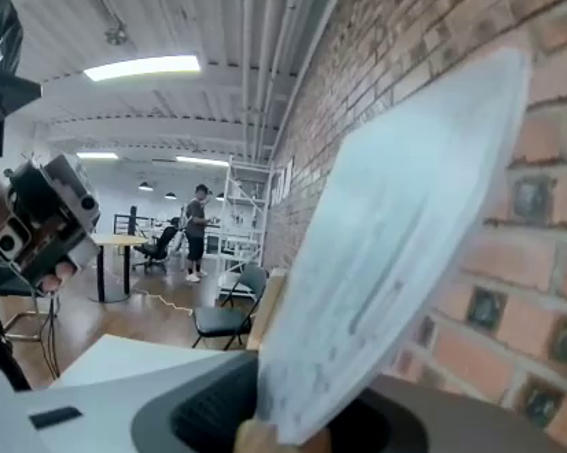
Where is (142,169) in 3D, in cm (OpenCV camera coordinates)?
(-343.1, -146.4, 447.4)

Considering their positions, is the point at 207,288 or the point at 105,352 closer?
the point at 105,352

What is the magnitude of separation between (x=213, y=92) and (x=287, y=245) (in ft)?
9.194

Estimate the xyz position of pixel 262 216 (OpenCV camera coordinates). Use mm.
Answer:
(-284, -145, 2856)

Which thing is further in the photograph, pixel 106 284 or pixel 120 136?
pixel 120 136

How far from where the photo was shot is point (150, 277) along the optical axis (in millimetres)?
3084

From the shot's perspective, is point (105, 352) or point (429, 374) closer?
point (429, 374)

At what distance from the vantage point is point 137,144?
424.4 centimetres

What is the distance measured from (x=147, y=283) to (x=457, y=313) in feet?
11.815

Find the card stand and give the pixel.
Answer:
(387, 234)

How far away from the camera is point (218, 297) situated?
2.792 metres

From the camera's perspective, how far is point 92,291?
2.068m

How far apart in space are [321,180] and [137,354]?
813mm

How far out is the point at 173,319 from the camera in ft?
6.355

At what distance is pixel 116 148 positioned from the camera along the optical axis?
4.189 m

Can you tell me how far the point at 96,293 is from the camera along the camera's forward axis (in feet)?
6.790

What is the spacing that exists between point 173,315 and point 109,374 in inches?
80.43

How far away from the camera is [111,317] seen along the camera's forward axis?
164.4 cm
